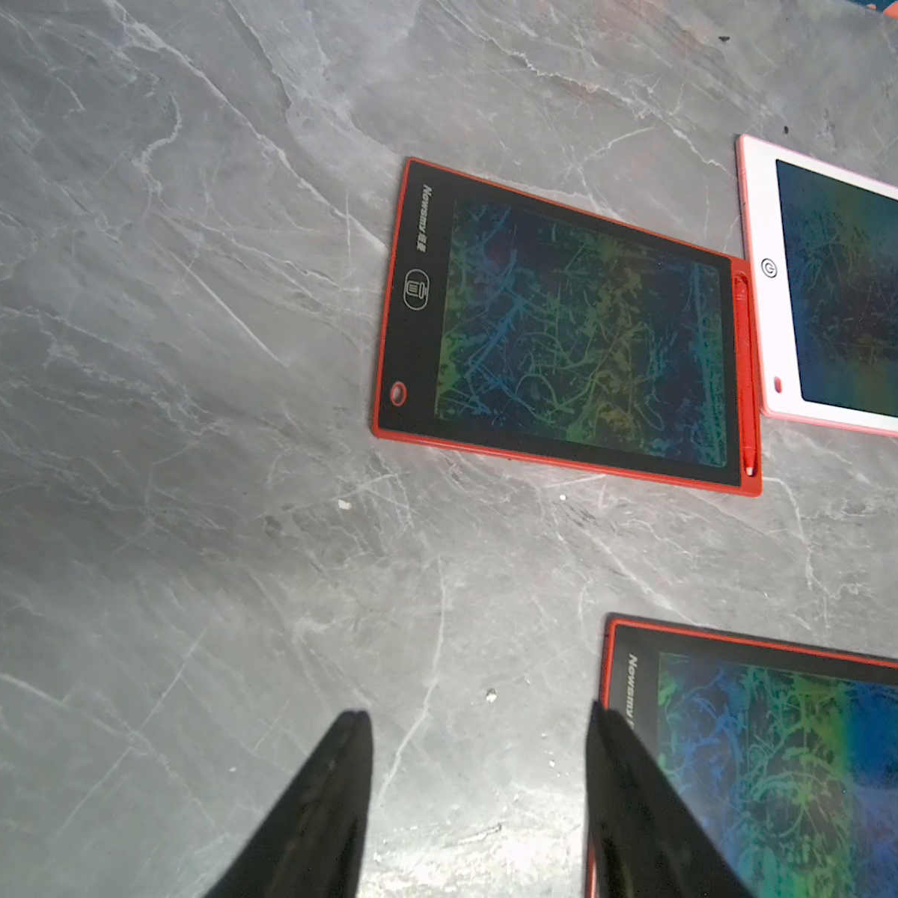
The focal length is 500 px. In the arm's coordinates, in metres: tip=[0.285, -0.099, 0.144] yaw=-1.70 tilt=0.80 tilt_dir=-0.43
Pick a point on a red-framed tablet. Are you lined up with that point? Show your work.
Red-framed tablet: pixel (569, 334)
Spot straight below the gripper: (402, 662)
Offset right in the picture ≈ 0.081 m
Offset up in the picture ≈ 0.155 m
Picture right, in the arm's axes = (cos(yaw), sin(yaw)) = (cos(-1.70), sin(-1.70)) = (-0.129, -0.992)
Picture up, in the arm's axes = (-sin(yaw), cos(yaw)) = (0.992, -0.129)
Move = offset right * picture right + offset up * picture up = 0.081 * (-0.129, -0.992) + 0.155 * (0.992, -0.129) = (0.143, -0.100) m
Target = tip + move = (0.285, -0.099) + (0.143, -0.100) = (0.428, -0.199) m
Distance to move = sqrt(0.143^2 + (-0.100)^2) = 0.174 m
Lined up (within 0.02 m)? 0.174 >= 0.02, so no
